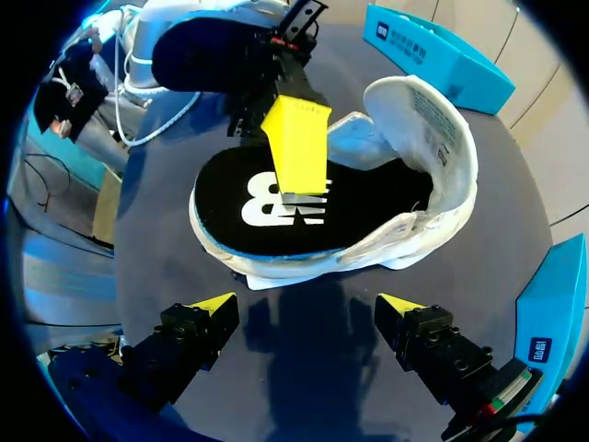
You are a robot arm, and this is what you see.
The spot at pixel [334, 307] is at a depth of 18.4 cm.
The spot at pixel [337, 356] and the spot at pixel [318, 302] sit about 6.5 cm from each other.
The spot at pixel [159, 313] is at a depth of 17.9 cm.
